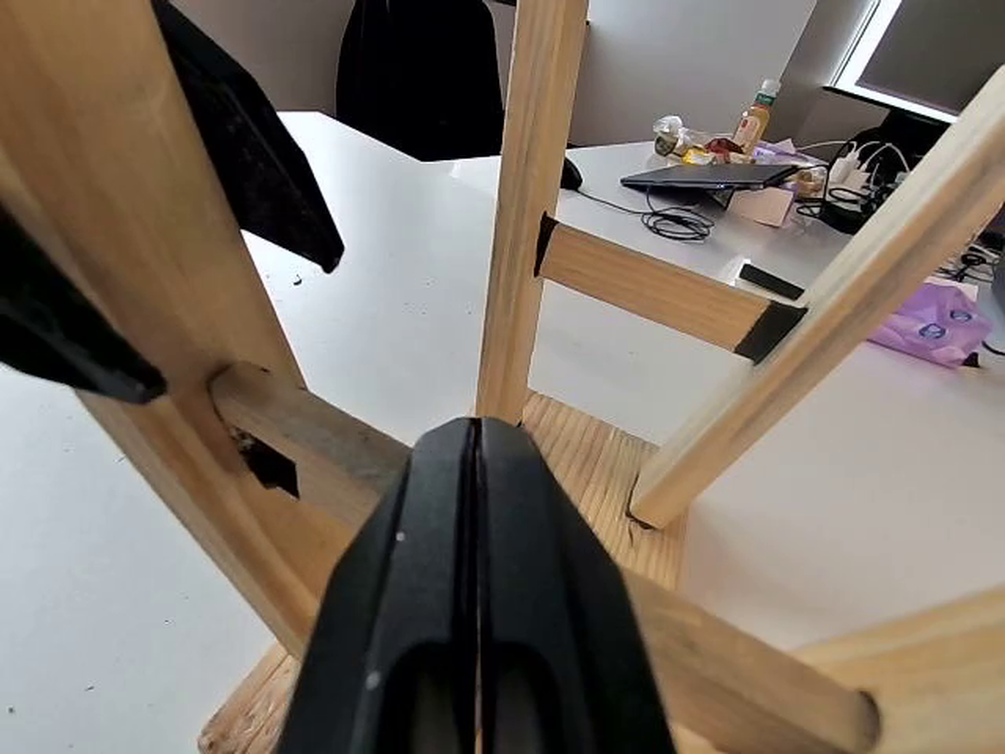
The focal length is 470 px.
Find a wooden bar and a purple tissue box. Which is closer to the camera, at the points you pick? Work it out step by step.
Wooden bar: at (647, 286), depth ≈ 21.0 cm
Purple tissue box: at (939, 329), depth ≈ 51.6 cm
Depths: 21.0 < 51.6
Closer: wooden bar
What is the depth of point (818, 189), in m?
1.063
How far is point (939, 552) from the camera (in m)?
0.314
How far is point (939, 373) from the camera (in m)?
0.524
